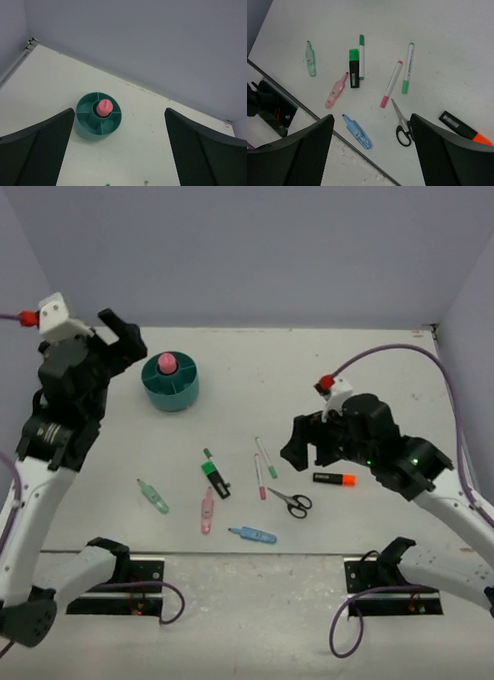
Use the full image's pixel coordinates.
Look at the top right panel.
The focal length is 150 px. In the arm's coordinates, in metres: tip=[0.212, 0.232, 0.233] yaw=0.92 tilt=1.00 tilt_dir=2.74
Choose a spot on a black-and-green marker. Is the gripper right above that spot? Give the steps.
Black-and-green marker: pixel (354, 67)
Going straight down, the gripper lands at: (407, 109)
Offset right in the image ≈ -0.136 m
Offset up in the image ≈ 0.109 m
Image right, in the arm's axes = (cos(yaw), sin(yaw)) = (cos(0.92), sin(0.92)) = (0.606, 0.796)
Image up, in the arm's axes = (-sin(yaw), cos(yaw)) = (-0.796, 0.606)
Move = offset right × image right + offset up × image up = -0.136 × (0.606, 0.796) + 0.109 × (-0.796, 0.606) = (-0.169, -0.042) m
Goal = tip + move = (0.212, 0.232) + (-0.169, -0.042) = (0.043, 0.190) m
Length of the move = √((-0.169)² + (-0.042)²) = 0.174 m
Lined up (within 0.02 m)? 0.174 ≥ 0.02, so no
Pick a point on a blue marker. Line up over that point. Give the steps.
Blue marker: pixel (356, 131)
Going straight down, the gripper lands at: (407, 109)
Offset right in the image ≈ -0.128 m
Offset up in the image ≈ -0.057 m
Image right, in the arm's axes = (cos(yaw), sin(yaw)) = (cos(0.92), sin(0.92)) = (0.606, 0.796)
Image up, in the arm's axes = (-sin(yaw), cos(yaw)) = (-0.796, 0.606)
Move = offset right × image right + offset up × image up = -0.128 × (0.606, 0.796) + (-0.057) × (-0.796, 0.606) = (-0.032, -0.136) m
Goal = tip + move = (0.212, 0.232) + (-0.032, -0.136) = (0.180, 0.096) m
Length of the move = √((-0.032)² + (-0.136)²) = 0.140 m
Lined up before moving (within 0.02 m)? 0.140 ≥ 0.02, so no
